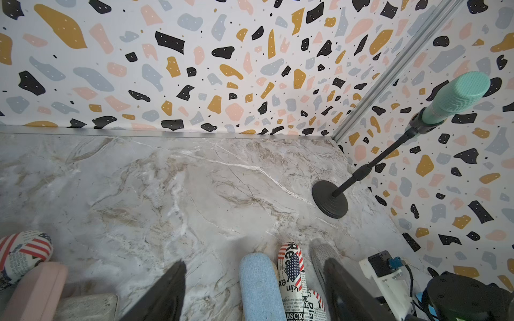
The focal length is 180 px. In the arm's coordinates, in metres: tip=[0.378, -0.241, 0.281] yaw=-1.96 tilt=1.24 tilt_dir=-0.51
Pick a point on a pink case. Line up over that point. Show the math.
Pink case: at (41, 275)
Going straight down, the gripper lands at: (195, 318)
Gap right in the picture ≈ -0.185 m
Gap up in the picture ≈ 0.027 m
Picture right, in the arm's axes = (cos(yaw), sin(yaw)) = (cos(-1.96), sin(-1.96)) = (-0.379, -0.925)
Picture up, in the arm's axes = (-sin(yaw), cos(yaw)) = (0.925, -0.379)
Move = gap right × picture right + gap up × picture up = -0.185 × (-0.379, -0.925) + 0.027 × (0.925, -0.379) = (0.095, 0.161) m
New position = tip + move = (0.378, -0.241) + (0.095, 0.161) = (0.473, -0.080) m
Length of the move = √(0.095² + 0.161²) = 0.187 m
Lined up to begin with (within 0.02 m)? 0.187 ≥ 0.02, so no
